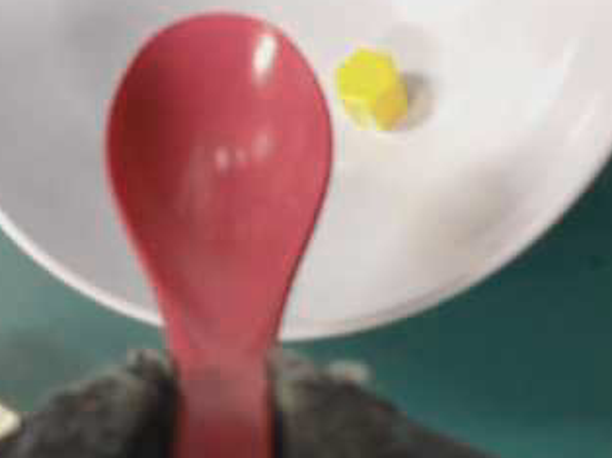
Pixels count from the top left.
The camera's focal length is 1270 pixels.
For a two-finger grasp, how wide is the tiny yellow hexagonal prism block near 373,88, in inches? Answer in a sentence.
From the image, the width of the tiny yellow hexagonal prism block near 373,88 is estimated at 0.7 inches.

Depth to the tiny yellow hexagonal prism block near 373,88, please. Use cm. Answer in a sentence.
The camera sees the tiny yellow hexagonal prism block near 373,88 at a depth of 29.4 centimeters.

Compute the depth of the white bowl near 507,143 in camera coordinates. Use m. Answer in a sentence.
The camera sees the white bowl near 507,143 at a depth of 0.283 meters.

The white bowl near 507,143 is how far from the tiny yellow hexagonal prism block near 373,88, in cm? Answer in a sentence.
Between the tiny yellow hexagonal prism block near 373,88 and the white bowl near 507,143, the distance is 3.4 centimeters.

